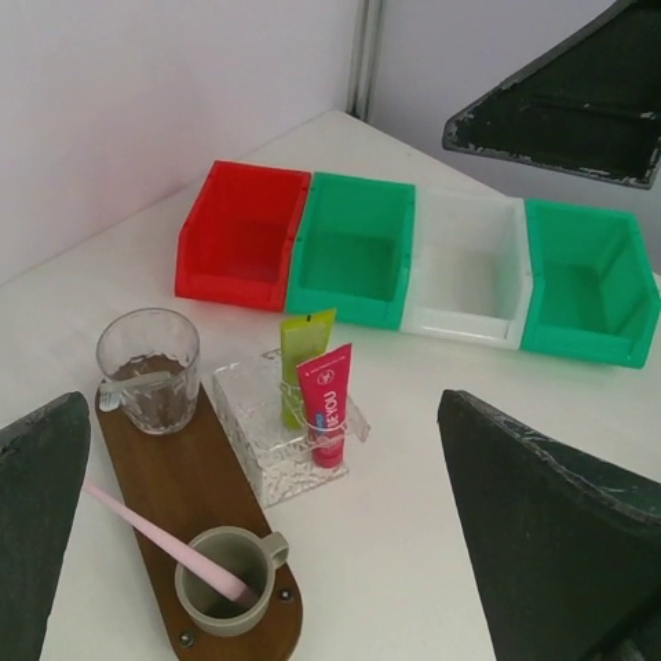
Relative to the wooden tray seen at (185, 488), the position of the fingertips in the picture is higher.
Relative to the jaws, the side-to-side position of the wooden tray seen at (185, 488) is 71 millimeters left.
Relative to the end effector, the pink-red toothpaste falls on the right.
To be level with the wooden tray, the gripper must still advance 135 millimeters.
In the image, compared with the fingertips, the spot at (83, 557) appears lower.
